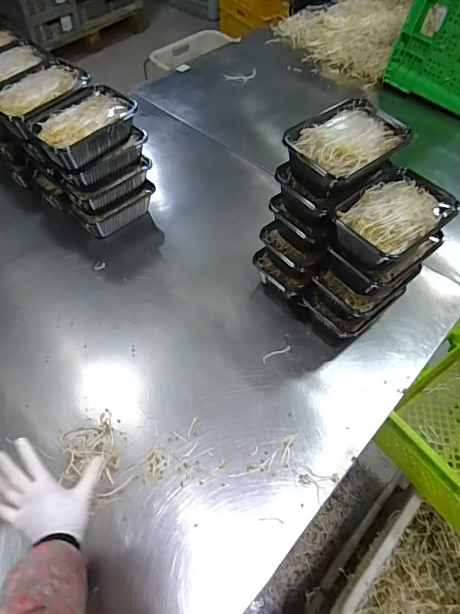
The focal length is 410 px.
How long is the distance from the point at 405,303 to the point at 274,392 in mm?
334

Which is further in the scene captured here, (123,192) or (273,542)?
(123,192)

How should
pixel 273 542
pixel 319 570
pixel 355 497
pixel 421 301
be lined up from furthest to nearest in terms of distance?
pixel 355 497
pixel 319 570
pixel 421 301
pixel 273 542

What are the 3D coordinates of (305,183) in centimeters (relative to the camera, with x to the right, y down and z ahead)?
(11.3, -18.7, 62.3)

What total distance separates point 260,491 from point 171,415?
0.599 feet

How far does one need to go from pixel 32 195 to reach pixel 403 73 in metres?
1.130

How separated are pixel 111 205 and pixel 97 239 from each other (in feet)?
0.298

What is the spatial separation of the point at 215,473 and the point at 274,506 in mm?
100

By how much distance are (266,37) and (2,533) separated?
1646mm

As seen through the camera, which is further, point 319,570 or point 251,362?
point 319,570

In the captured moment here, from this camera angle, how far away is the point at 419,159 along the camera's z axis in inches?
43.99

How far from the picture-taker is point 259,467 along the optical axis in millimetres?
628

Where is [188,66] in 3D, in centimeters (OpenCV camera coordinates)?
(-13.4, -77.9, 133.2)

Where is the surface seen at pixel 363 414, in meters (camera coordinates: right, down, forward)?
(0.225, 0.182, 0.689)

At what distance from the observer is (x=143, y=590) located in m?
0.533

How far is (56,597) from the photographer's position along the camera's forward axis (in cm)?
40.8

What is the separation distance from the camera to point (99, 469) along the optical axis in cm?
60.4

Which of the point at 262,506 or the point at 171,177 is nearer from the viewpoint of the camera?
the point at 262,506

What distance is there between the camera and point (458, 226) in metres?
0.976

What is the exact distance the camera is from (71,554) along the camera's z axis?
1.558ft

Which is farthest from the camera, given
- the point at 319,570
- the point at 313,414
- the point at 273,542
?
the point at 319,570

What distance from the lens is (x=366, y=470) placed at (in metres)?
1.403

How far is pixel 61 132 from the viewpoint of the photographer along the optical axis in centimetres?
69.1
